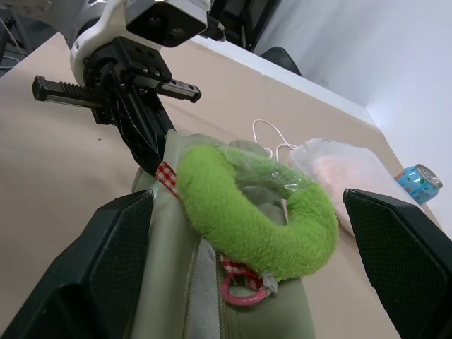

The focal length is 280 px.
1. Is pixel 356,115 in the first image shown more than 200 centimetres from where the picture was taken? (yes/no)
No.
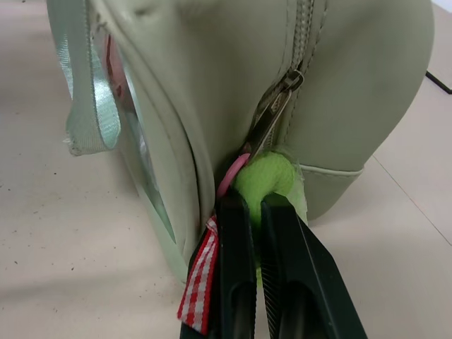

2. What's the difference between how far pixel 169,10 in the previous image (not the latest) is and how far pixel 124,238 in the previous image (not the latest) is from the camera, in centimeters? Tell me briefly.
by 8.3 centimetres
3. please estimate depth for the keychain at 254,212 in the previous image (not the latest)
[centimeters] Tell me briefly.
That's 9.7 centimetres.
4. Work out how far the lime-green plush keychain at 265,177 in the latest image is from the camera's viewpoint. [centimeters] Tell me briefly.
The camera is 8.5 centimetres from the lime-green plush keychain at 265,177 in the latest image.
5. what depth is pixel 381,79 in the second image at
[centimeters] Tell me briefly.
Approximately 9.1 centimetres.
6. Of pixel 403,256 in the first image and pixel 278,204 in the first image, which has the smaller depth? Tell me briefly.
pixel 403,256 in the first image
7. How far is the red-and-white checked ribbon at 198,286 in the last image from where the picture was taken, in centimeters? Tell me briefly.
Somewhere near 6.0 centimetres.
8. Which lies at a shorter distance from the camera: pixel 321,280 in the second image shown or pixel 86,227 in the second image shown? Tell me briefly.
It's pixel 321,280 in the second image shown.
